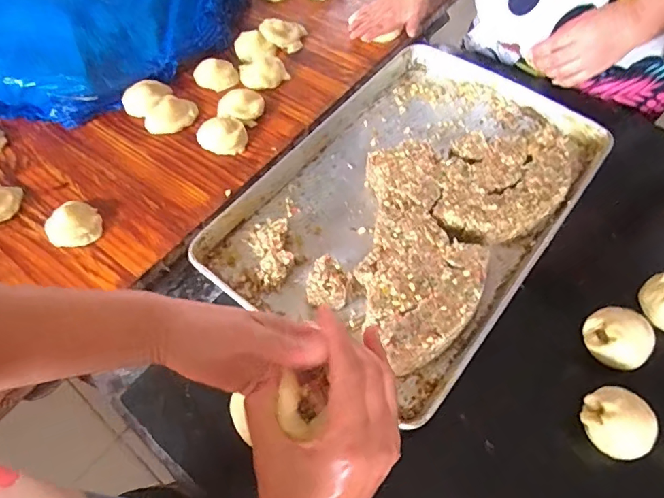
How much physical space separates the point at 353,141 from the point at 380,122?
0.077 metres

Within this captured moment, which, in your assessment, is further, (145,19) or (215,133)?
(145,19)

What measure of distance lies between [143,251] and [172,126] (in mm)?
266

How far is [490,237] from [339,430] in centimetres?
50.4

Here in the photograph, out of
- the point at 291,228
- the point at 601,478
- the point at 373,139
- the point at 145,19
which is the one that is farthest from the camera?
the point at 145,19

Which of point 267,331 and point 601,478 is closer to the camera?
point 267,331

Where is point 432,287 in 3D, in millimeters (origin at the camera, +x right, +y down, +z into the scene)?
(133, 51, 621)

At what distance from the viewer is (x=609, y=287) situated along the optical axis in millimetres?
736

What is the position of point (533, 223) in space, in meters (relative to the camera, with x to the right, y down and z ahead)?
(0.300, -0.038, 0.695)

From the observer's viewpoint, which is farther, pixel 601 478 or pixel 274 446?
pixel 601 478

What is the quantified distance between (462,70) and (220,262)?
0.587 m

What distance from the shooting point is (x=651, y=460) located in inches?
21.97

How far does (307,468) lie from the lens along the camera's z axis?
261mm

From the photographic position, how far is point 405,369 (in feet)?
1.901

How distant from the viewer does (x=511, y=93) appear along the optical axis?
2.801 ft

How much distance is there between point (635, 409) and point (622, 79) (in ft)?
2.019

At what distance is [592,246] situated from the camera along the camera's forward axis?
78.9cm

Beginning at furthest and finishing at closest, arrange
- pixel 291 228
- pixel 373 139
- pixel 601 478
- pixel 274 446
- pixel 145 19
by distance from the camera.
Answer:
pixel 145 19 → pixel 373 139 → pixel 291 228 → pixel 601 478 → pixel 274 446

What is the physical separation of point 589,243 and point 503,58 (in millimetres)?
406

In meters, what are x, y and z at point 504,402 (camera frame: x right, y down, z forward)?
(0.226, 0.201, 0.613)

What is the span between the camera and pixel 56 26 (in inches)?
33.38

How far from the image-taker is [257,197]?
73.4cm

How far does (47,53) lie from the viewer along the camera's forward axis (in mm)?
889
